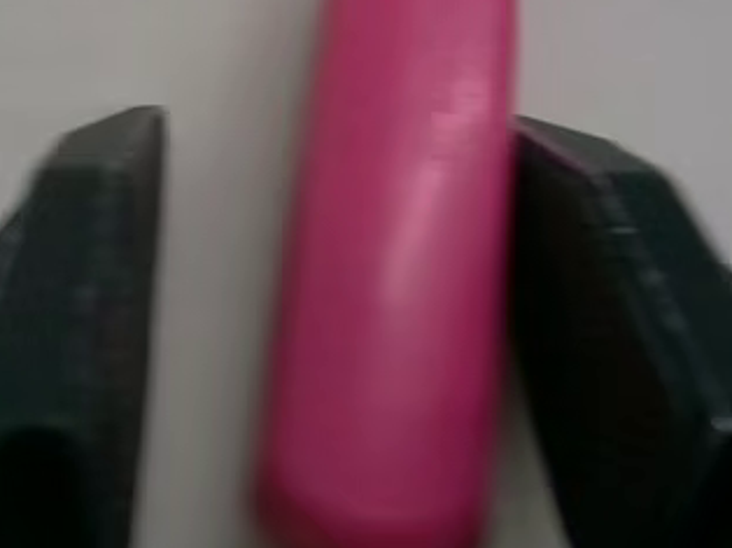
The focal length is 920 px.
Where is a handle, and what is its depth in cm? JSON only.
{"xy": [399, 176], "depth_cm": 8.3}
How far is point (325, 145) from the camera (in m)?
0.091
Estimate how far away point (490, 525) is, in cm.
7.9
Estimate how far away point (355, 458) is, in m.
0.074
